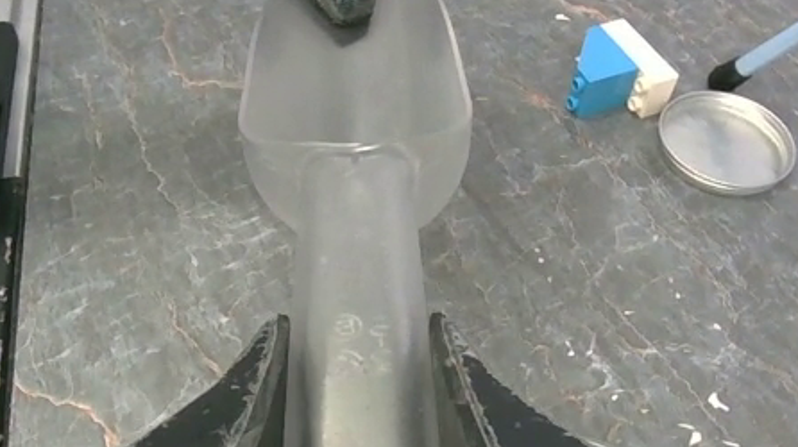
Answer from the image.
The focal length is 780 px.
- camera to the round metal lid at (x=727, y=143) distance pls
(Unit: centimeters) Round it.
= 50
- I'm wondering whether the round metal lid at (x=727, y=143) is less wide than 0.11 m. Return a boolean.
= True
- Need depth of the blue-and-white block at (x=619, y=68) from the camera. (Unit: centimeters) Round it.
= 50
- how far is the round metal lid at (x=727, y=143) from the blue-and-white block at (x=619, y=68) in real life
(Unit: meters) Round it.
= 0.08
